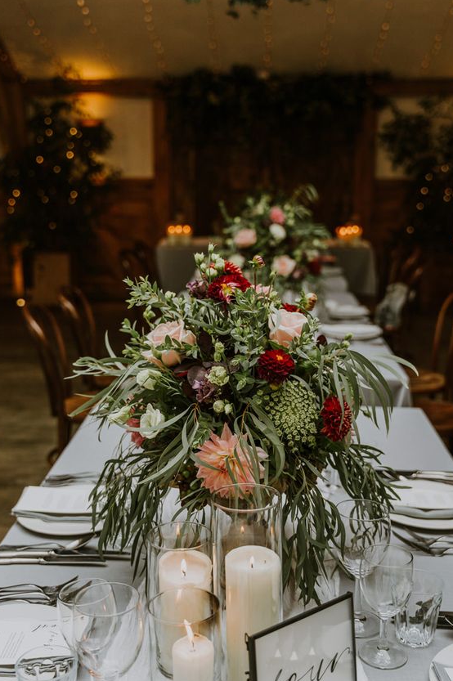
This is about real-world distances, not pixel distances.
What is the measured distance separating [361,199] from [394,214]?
0.42 metres

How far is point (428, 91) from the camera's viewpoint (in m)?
8.82

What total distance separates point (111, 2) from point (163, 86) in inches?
63.1

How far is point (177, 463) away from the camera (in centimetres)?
123

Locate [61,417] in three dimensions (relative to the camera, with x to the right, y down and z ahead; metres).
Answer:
(-0.66, 0.31, 3.22)

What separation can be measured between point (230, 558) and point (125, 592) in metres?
0.15

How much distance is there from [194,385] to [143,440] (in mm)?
157

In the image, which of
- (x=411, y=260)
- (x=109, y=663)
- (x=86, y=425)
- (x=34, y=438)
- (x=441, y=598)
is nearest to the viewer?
(x=109, y=663)

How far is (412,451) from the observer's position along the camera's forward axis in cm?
212

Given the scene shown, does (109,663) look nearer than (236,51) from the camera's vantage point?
Yes

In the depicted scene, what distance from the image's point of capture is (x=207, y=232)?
9.36 meters

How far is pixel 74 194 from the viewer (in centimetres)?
841

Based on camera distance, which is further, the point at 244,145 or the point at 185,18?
the point at 244,145

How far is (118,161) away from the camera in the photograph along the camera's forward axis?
9207 mm

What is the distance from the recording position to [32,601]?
133 centimetres

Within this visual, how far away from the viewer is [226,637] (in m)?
1.07

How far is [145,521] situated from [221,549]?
239 millimetres

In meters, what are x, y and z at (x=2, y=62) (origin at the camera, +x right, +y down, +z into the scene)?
(-2.38, -2.95, 8.52)

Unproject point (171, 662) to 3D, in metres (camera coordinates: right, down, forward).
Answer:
(-0.07, 0.42, 1.04)

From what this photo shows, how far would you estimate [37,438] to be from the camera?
15.0 feet

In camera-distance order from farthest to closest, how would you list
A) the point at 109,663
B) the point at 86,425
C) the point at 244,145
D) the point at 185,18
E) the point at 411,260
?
1. the point at 244,145
2. the point at 185,18
3. the point at 411,260
4. the point at 86,425
5. the point at 109,663

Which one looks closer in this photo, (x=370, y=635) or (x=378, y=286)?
(x=370, y=635)

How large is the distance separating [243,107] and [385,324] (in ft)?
14.6
